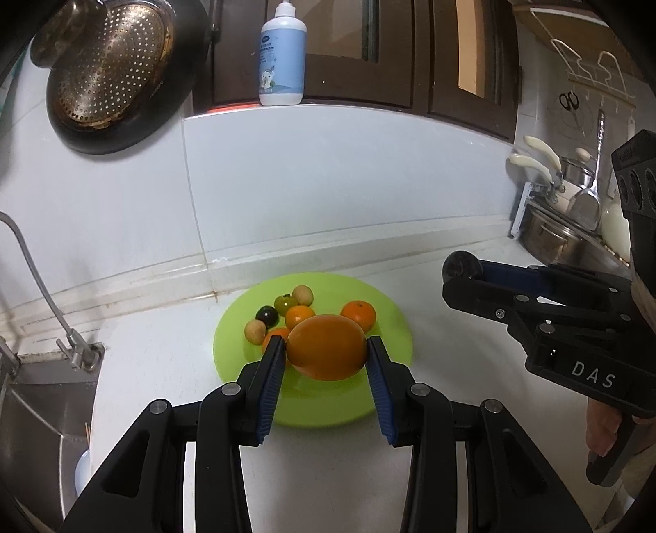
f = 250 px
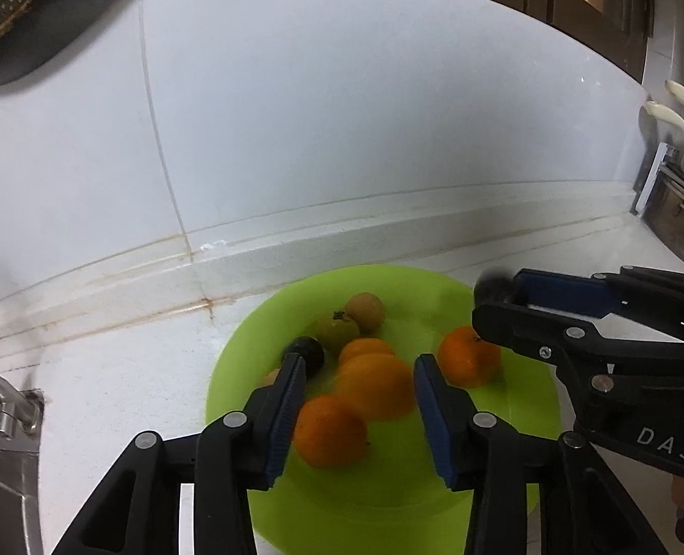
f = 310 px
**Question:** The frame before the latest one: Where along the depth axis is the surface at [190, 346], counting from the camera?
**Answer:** 26.3 cm

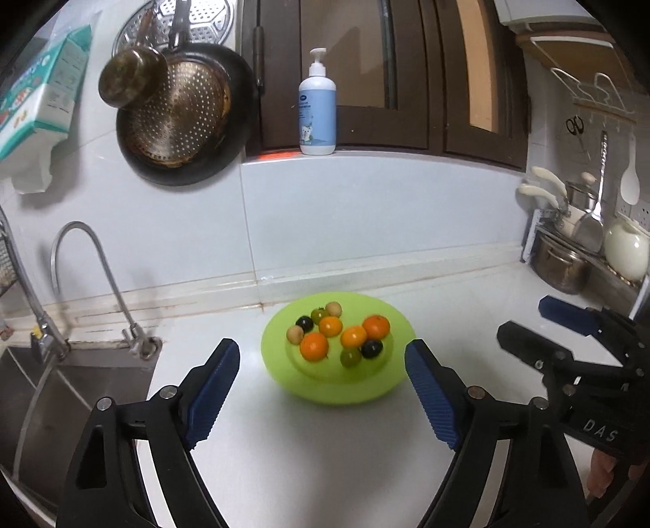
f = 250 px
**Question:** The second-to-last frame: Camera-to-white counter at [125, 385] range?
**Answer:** 18.5 cm

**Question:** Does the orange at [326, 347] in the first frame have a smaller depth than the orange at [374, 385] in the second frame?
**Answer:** yep

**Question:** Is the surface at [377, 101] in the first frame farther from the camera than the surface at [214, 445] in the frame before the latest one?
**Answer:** yep

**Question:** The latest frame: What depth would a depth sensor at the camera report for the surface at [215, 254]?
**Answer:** 38.9 cm

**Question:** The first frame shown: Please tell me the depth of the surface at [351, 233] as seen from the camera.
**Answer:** 38.6 cm

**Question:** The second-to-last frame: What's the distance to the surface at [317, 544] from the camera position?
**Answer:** 10.6 cm

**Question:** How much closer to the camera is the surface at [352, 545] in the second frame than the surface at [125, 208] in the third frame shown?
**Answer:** 19.8 cm

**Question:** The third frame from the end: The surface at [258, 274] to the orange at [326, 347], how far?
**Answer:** 26.8 cm

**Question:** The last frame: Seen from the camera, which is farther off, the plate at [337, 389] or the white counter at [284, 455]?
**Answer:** the plate

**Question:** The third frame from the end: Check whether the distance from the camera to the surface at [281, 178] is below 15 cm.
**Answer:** nope

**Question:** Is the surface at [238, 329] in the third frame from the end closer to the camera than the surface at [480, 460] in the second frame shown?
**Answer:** nope

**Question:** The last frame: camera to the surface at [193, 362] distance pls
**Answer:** 31.9 cm

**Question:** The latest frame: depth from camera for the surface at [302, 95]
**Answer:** 30.5 cm

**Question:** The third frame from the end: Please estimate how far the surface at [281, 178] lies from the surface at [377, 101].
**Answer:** 22.1 cm

